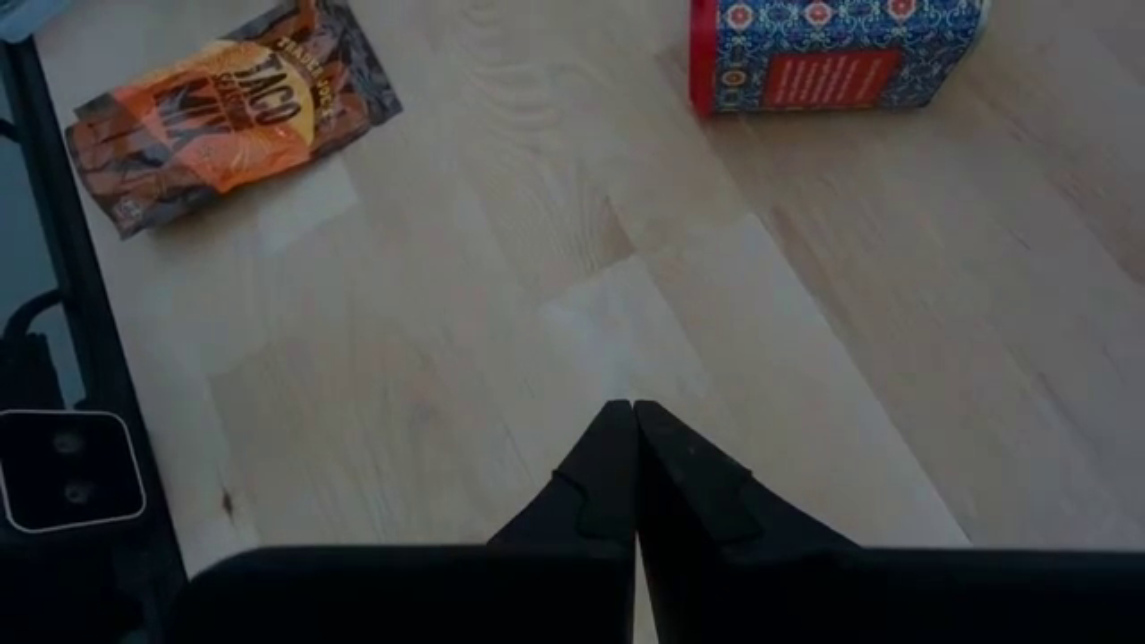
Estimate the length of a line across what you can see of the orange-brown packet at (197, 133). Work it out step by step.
Physical span ≈ 12.7 cm
Edges: (87, 191), (370, 44)
Span in pixels = √((370 - 87)² + (191 - 44)²) = 319 px
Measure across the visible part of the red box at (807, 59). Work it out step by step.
Physical span ≈ 8.1 cm
Edges: (689, 59), (961, 59)
Span in pixels = 961 - 689 = 272 px
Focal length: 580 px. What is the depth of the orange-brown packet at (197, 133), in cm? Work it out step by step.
Depth = focal length · physical span / span in pixels = 580 · 12.7 / 319 = 23.1 cm
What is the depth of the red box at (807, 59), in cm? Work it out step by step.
Depth = focal length · physical span / span in pixels = 580 · 8.1 / 272 = 17.3 cm
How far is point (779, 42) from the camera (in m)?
0.17
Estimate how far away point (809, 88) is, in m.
0.19
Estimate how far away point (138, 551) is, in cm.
21.4
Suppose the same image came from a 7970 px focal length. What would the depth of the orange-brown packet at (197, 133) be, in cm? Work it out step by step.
Depth = focal length · physical span / span in pixels = 7970 · 12.7 / 319 = 317.3 cm
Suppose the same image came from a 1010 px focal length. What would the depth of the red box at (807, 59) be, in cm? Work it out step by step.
Depth = focal length · physical span / span in pixels = 1010 · 8.1 / 272 = 30.1 cm
